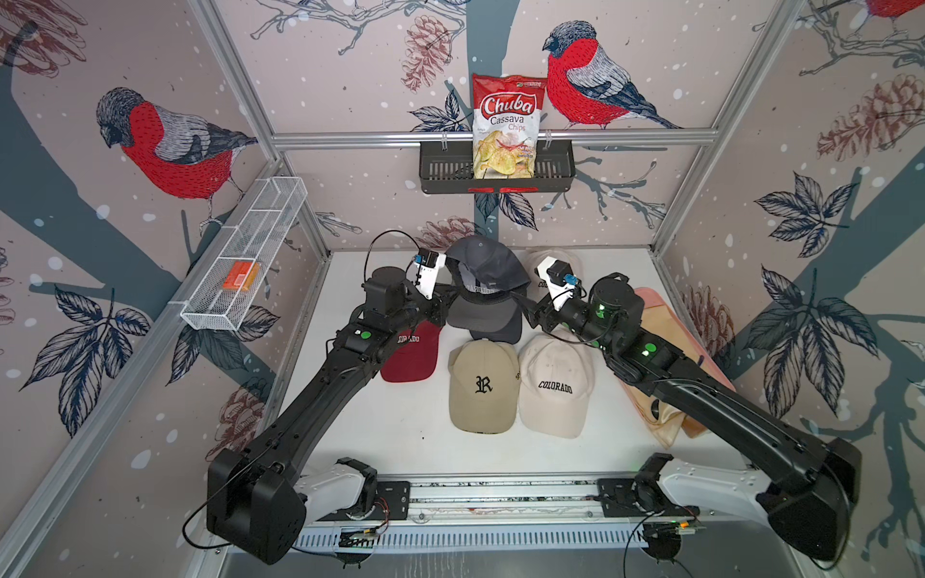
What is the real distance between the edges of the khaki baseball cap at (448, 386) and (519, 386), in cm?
17.8
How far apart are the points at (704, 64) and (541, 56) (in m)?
0.39
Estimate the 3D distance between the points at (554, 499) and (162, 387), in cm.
80.1
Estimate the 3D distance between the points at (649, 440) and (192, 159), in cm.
117.9
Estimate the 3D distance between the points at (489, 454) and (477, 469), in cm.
4.3
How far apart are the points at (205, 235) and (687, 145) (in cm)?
125.8
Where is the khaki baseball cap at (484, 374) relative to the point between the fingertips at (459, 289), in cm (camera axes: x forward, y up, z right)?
10.7, -21.2, 5.7
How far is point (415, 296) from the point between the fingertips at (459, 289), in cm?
12.2
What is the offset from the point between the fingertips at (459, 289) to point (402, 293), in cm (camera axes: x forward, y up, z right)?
-16.6, 0.0, -9.1
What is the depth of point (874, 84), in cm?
59.0
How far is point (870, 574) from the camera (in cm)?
61.9
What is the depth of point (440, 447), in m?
0.83
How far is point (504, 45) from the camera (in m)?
0.82
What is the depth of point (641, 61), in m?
0.84
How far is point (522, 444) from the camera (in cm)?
83.9
